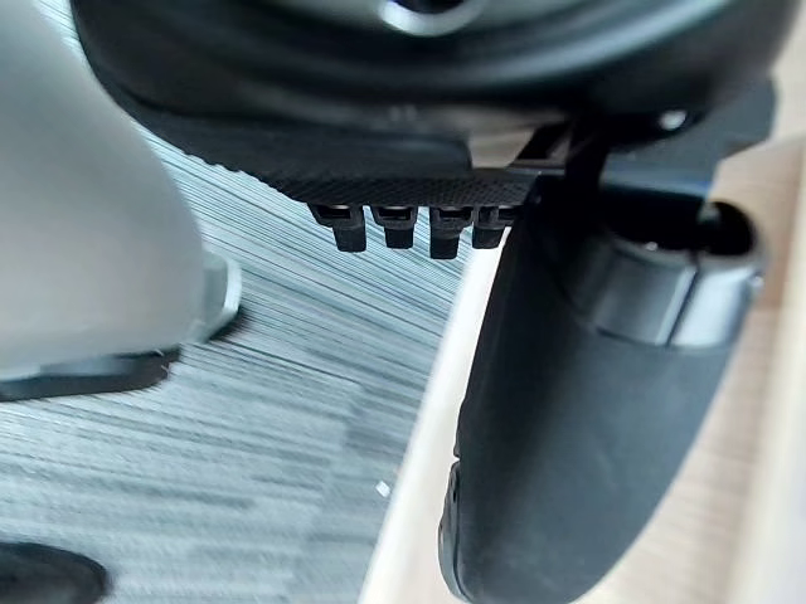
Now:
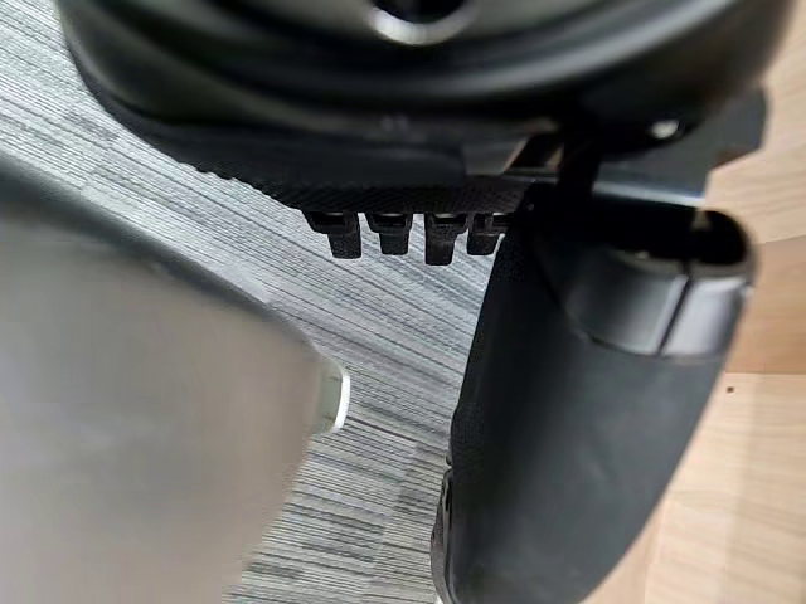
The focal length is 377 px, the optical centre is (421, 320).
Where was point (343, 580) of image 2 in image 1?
[295, 509]
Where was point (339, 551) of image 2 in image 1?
[289, 483]
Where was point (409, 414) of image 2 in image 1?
[356, 359]
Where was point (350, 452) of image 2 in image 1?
[295, 394]
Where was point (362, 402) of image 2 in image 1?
[305, 347]
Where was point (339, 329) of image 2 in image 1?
[279, 277]
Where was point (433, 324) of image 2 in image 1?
[375, 273]
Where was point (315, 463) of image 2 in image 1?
[261, 404]
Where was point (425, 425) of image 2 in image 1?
[369, 369]
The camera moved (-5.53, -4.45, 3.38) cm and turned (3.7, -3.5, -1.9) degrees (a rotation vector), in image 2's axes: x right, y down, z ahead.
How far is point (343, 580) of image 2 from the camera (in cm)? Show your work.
In image 1: (295, 509)
Lens distortion: small
Corrected for the turn = (295, 509) rotated by (-3.7, 3.5, 1.9) degrees = (310, 532)
Disparity in y = 532 - 580 = -48 px
Pixels from centre = 532 - 320 = 212 px
Depth = (focal length * move down - pixels from centre * move ahead) / disparity = (377 * (-4.45) - 212 * 3.38) / (-48) = (-1677.65 - 716.56) / (-48) = -2394.21 / (-48) = 49.9 cm
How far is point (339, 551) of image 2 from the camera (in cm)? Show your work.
In image 1: (289, 483)
Lens distortion: small
Corrected for the turn = (289, 483) rotated by (-3.7, 3.5, 1.9) degrees = (305, 505)
Disparity in y = 505 - 551 = -46 px
Pixels from centre = 505 - 320 = 185 px
Depth = (focal length * move down - pixels from centre * move ahead) / disparity = (377 * (-4.45) - 185 * 3.38) / (-46) = (-1677.65 - 625.3) / (-46) = -2302.95 / (-46) = 50.1 cm
